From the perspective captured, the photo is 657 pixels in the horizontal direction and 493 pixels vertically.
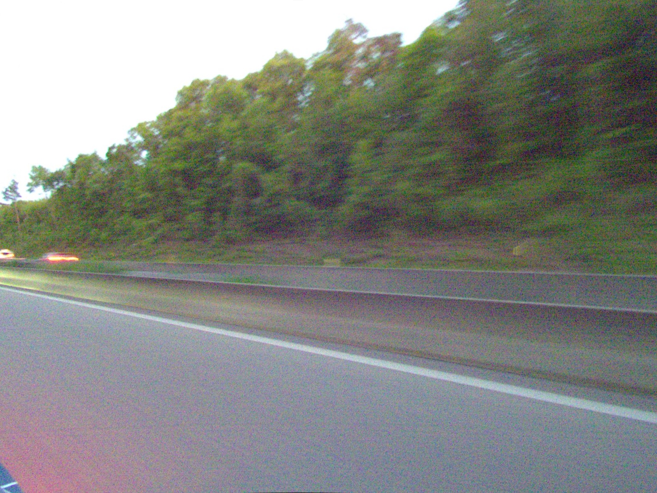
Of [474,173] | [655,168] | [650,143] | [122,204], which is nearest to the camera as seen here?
[650,143]

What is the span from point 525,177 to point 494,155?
3.45m

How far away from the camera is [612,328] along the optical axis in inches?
185

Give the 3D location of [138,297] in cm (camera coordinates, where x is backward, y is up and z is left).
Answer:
(-1083, -135, 516)

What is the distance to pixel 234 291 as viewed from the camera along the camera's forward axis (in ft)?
27.7

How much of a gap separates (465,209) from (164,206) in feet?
188

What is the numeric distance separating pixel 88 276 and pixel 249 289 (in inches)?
315

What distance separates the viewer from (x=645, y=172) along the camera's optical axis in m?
31.6

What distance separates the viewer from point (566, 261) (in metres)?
26.3

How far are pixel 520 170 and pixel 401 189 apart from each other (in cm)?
1001

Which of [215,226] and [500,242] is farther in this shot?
[215,226]

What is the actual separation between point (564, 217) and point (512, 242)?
11.6 feet

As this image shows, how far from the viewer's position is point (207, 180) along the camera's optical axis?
57443 millimetres

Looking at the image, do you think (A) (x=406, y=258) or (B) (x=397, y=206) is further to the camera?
(B) (x=397, y=206)

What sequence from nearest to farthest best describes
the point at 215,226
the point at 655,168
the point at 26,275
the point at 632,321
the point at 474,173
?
the point at 632,321 → the point at 26,275 → the point at 655,168 → the point at 474,173 → the point at 215,226

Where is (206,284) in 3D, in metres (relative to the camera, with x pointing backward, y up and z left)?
(-9.15, -0.84, 2.78)

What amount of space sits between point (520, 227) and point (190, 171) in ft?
151

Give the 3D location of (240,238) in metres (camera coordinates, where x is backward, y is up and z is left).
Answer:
(-46.82, 0.91, 10.21)

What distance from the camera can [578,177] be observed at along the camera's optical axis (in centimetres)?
3021

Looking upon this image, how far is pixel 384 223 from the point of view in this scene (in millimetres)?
38688

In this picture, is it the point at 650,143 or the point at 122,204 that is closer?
the point at 650,143

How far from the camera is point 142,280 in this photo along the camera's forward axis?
10937 mm

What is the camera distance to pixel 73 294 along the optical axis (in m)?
13.4
